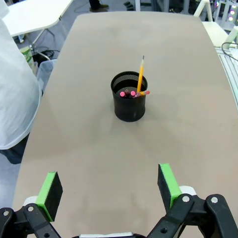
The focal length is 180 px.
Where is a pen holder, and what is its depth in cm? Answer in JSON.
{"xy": [130, 102], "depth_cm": 38.3}
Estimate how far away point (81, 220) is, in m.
0.355
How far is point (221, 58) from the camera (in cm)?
71.2
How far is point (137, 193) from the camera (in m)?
0.371
